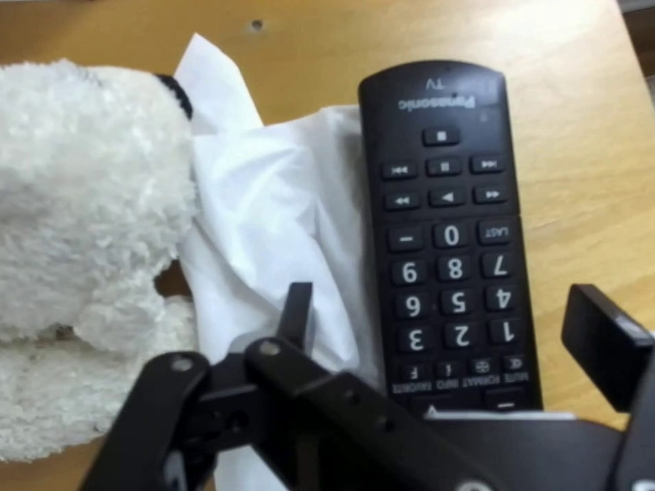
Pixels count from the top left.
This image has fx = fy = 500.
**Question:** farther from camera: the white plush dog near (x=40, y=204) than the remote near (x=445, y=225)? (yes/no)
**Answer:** no

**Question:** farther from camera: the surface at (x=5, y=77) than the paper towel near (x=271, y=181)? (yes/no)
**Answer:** no

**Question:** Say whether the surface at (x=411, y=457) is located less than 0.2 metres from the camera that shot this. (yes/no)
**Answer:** yes

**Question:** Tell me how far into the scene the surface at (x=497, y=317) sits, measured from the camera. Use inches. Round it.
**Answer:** 6 inches

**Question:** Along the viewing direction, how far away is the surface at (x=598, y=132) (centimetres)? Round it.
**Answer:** 19 centimetres

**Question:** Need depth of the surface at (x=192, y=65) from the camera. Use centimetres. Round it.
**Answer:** 18 centimetres

